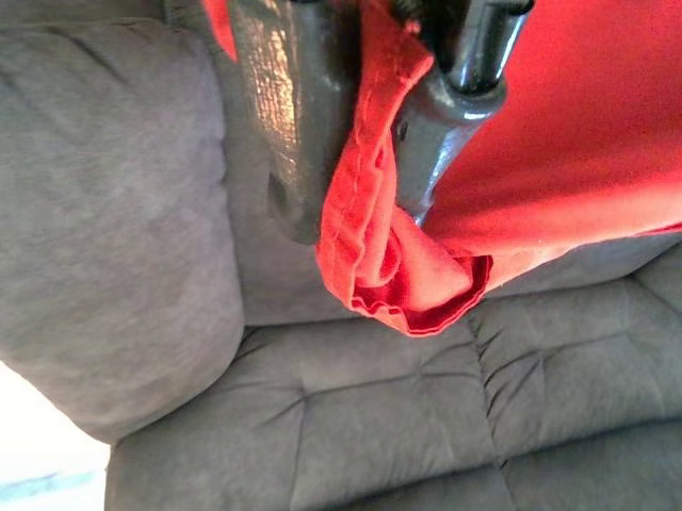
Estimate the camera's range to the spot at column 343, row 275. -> 7 cm from the camera.
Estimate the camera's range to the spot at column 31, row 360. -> 45 cm from the camera.
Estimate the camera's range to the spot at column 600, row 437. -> 91 cm from the camera.
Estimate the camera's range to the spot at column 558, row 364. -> 92 cm from the camera.
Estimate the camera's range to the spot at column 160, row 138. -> 33 cm from the camera.
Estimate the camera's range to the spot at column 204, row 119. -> 37 cm from the camera.
